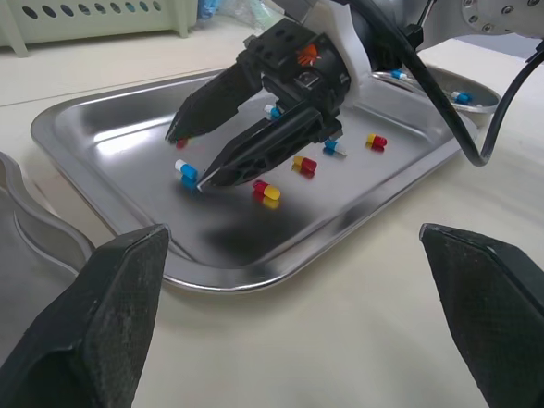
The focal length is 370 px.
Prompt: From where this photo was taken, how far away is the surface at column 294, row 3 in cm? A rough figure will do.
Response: Maybe 19 cm.

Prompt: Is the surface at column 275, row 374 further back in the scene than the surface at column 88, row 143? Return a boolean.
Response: False

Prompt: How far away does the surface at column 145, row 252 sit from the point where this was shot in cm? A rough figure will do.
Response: Maybe 8 cm.

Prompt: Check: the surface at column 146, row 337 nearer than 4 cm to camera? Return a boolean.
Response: False

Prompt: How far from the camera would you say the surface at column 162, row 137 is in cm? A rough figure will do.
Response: It's about 27 cm away.

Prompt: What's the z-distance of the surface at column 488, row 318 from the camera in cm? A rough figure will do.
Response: Somewhere near 7 cm.

